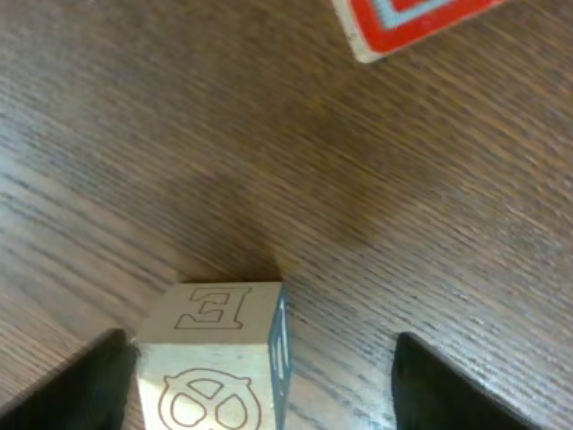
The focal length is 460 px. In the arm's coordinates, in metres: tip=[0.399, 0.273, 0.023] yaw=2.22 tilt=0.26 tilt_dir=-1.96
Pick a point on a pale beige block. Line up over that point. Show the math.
Pale beige block: pixel (211, 341)
Spot straight below the gripper: (257, 353)
Error right in the picture ≈ -0.010 m
Error up in the picture ≈ 0.001 m
Picture right, in the arm's axes = (cos(yaw), sin(yaw)) = (cos(2.22), sin(2.22)) = (-0.605, 0.797)
Picture up, in the arm's axes = (-sin(yaw), cos(yaw)) = (-0.797, -0.605)
Move = error right × picture right + error up × picture up = -0.010 × (-0.605, 0.797) + 0.001 × (-0.797, -0.605) = (0.005, -0.009) m
Goal = tip + move = (0.399, 0.273) + (0.005, -0.009) = (0.404, 0.264) m
Length of the move = √(0.005² + (-0.009)²) = 0.010 m
Lined up before moving (within 0.02 m)? 0.010 < 0.02, so yes
